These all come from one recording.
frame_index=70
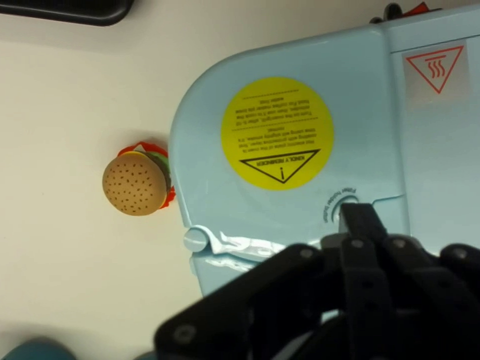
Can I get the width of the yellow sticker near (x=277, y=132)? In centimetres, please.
6.5 cm.
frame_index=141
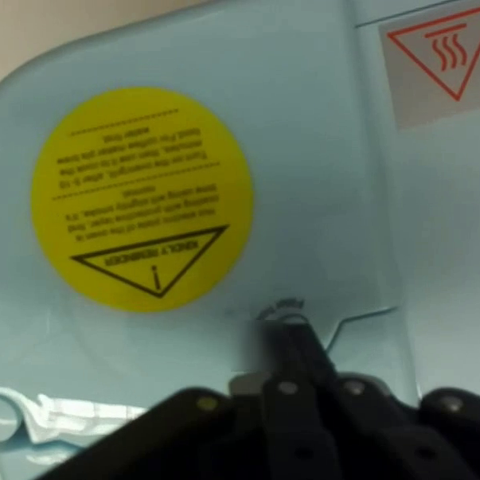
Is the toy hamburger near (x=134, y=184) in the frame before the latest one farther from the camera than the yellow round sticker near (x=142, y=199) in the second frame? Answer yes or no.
Yes.
